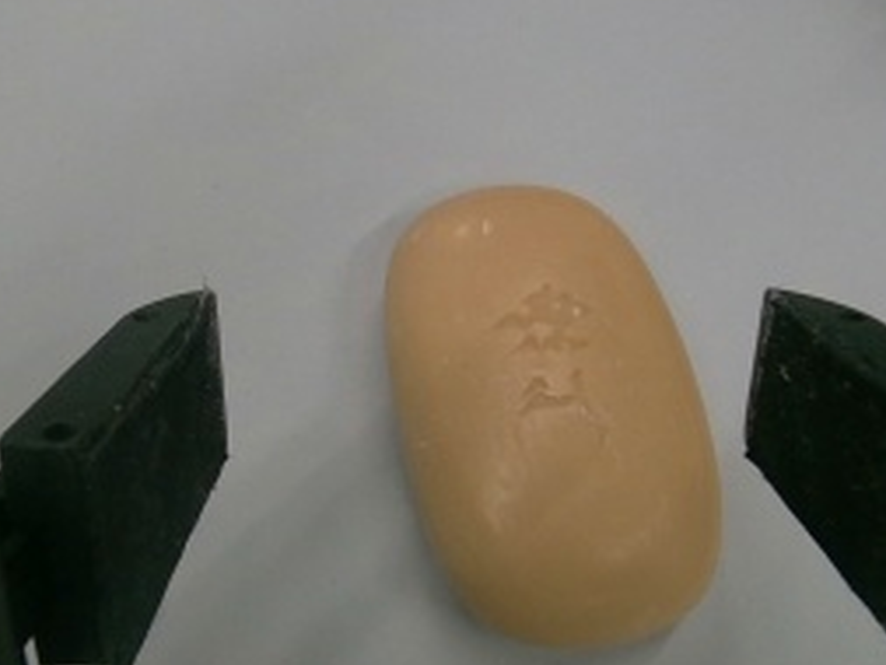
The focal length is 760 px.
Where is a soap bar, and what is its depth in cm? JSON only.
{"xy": [548, 414], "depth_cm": 13.1}
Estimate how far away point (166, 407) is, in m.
0.079
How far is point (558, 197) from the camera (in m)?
0.159
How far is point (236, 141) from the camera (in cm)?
18.6
